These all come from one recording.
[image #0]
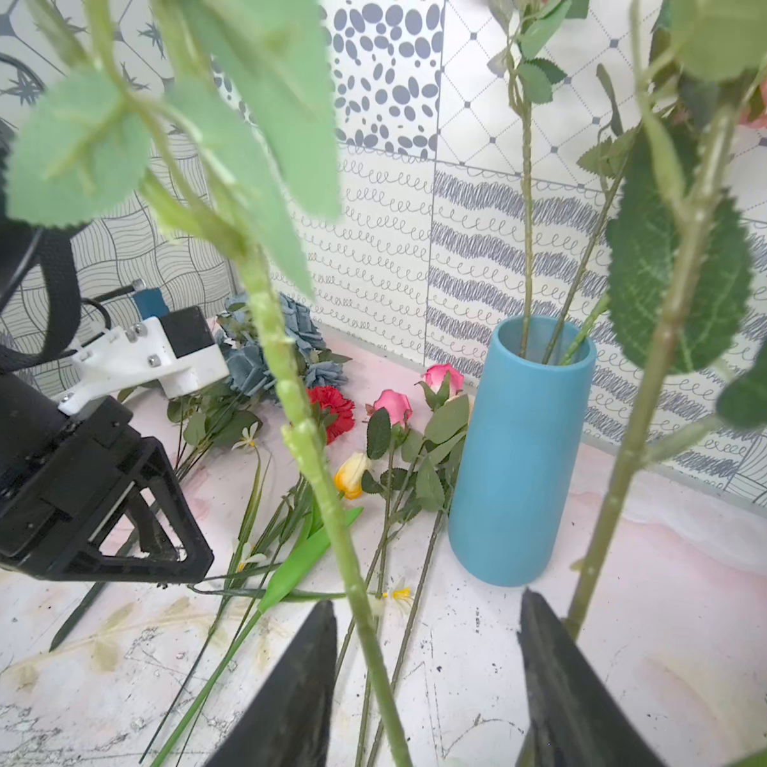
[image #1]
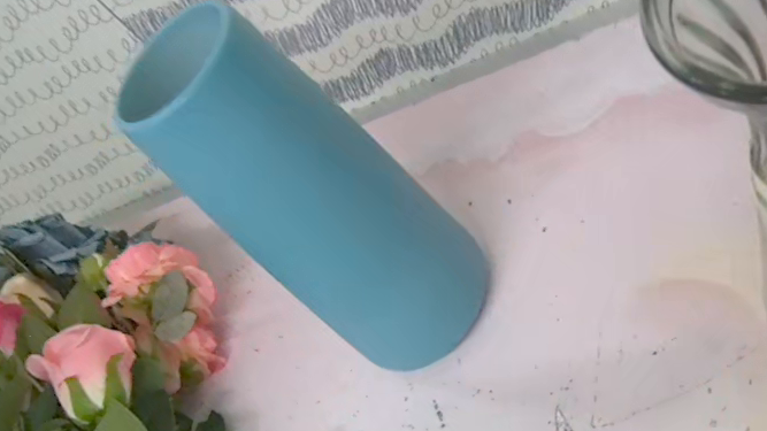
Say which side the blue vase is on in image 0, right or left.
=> Right
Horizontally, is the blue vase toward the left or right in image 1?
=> Left
